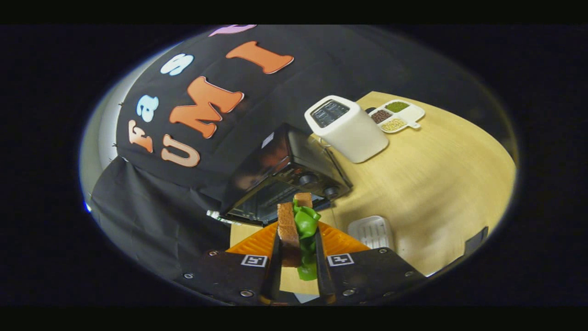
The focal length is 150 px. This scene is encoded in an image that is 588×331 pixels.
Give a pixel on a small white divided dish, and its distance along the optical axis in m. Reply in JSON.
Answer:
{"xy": [398, 116], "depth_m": 0.321}

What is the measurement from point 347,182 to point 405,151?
16.4 centimetres

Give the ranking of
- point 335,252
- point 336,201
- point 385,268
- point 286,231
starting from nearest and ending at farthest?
point 385,268 < point 335,252 < point 286,231 < point 336,201

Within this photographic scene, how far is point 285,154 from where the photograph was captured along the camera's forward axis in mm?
272

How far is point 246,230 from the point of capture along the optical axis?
2.370 feet

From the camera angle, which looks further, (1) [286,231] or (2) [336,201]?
(2) [336,201]

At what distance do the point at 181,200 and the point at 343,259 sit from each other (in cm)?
144.6

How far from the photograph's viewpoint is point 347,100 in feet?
0.952

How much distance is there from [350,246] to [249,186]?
0.283m

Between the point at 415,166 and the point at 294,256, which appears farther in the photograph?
the point at 415,166

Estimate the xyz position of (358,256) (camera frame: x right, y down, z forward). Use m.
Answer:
(0.034, 0.056, 0.067)

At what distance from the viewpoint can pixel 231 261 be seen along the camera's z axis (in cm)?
6.3

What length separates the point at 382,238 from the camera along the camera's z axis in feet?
0.677

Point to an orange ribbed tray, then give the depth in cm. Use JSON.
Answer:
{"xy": [257, 241], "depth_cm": 10.0}

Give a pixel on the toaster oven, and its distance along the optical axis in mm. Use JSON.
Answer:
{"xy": [285, 174], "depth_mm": 271}

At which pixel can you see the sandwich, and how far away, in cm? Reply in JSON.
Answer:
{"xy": [294, 230], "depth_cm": 11.6}

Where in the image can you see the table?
(427,184)

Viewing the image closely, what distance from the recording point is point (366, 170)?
0.344m

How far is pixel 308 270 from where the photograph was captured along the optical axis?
0.115m

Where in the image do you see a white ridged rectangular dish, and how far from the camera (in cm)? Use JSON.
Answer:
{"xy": [372, 231], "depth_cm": 22.9}

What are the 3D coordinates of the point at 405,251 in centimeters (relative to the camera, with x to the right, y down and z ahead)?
(18.8, 16.1, 17.4)

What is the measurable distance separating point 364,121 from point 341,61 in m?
0.416

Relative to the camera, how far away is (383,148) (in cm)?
32.9
